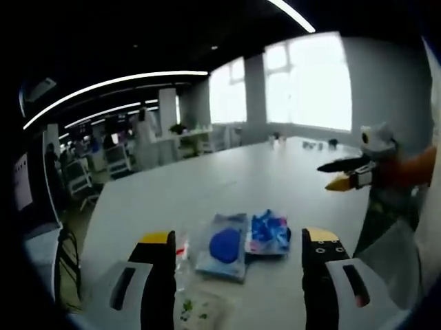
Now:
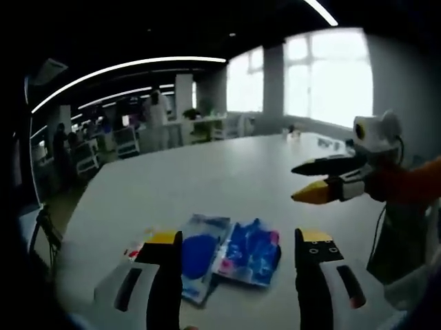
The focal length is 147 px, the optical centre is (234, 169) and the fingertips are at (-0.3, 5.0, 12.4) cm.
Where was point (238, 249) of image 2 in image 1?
[259, 233]
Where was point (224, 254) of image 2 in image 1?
[251, 238]
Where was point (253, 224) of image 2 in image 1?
[266, 214]
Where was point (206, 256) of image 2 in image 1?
[235, 244]
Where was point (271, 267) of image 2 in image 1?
[286, 242]
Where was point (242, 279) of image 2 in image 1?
[269, 252]
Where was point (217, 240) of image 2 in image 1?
[239, 231]
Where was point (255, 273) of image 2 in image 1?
[277, 246]
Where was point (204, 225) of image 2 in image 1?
[226, 222]
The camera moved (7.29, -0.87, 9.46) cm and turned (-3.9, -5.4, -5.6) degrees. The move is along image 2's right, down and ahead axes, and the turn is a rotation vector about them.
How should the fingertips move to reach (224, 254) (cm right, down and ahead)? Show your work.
Same point in image 1: (251, 238)
Lens distortion: too large to triangulate
Depth ≈ 23.9 cm
Right of the camera ≈ -1.8 cm
Down from the camera ≈ 15.8 cm
From the fingertips = (right, down, depth) - fingertips = (-1.8, 15.8, 23.9) - (-0.3, 5.0, 12.4) = (-1.5, 10.8, 11.5) cm
Between the fingers? no
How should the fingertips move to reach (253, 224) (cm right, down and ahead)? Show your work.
Same point in image 1: (266, 214)
Lens distortion: small
Corrected for the turn = (266, 214) rotated by (3.9, 5.4, 5.6) degrees = (276, 208)
Shift in x = 276 - 253 = 23 px
Pixels from centre = 276 - 234 = 42 px
Depth = (focal length * move right - pixels from centre * move ahead) / shift = (147 * 7.29 - 42 * 9.46) / 23 = (1071.63 - 397.32) / 23 = 674.31 / 23 = 29.3 cm
Right of the camera ≈ 3.9 cm
Down from the camera ≈ 11.6 cm
From the fingertips = (right, down, depth) - fingertips = (3.9, 11.6, 29.3) - (-0.3, 5.0, 12.4) = (4.2, 6.6, 16.9) cm
Between the fingers? no
